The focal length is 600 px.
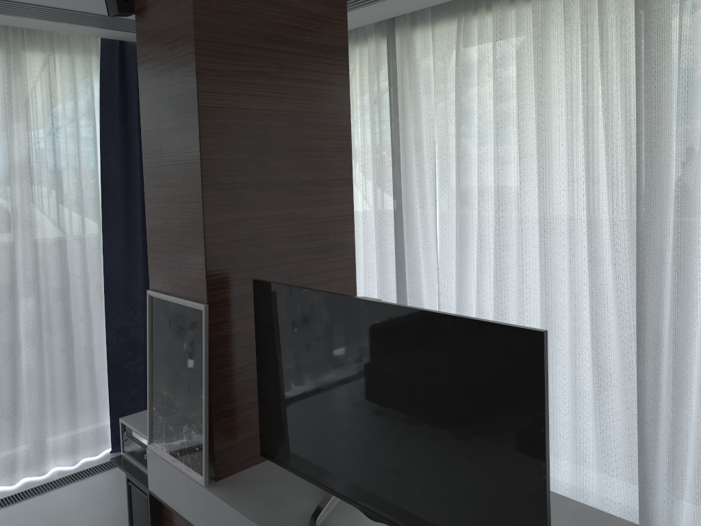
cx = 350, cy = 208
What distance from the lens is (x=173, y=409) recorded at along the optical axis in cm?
252

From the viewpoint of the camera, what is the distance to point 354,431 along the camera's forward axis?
6.47 ft

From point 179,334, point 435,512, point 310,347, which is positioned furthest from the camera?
point 179,334

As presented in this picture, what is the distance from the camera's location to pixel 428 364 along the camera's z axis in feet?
5.66

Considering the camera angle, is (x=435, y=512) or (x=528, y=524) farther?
(x=435, y=512)

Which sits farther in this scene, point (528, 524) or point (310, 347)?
point (310, 347)

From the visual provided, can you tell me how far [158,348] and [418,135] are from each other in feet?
5.89

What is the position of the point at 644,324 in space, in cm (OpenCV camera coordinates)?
(125, 49, 257)

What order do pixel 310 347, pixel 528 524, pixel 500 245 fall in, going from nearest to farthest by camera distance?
pixel 528 524 < pixel 310 347 < pixel 500 245

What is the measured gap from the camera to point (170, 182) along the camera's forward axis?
2.48 metres

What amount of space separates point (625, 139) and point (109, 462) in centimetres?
338

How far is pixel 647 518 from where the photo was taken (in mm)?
2623

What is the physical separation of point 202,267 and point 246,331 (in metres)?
0.33

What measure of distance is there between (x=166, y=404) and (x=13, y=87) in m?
2.04

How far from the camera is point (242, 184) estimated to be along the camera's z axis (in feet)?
7.94

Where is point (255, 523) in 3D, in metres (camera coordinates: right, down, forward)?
(-0.33, 1.07, 2.07)

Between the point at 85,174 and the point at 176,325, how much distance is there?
1.63 meters

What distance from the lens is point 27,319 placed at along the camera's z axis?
11.3ft

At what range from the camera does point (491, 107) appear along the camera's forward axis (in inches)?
123

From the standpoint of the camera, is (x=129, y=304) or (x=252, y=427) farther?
(x=129, y=304)

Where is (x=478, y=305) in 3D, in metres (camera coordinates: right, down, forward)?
(0.68, 0.51, 3.21)

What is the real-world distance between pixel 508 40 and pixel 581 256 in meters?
1.11

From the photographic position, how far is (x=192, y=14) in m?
2.26
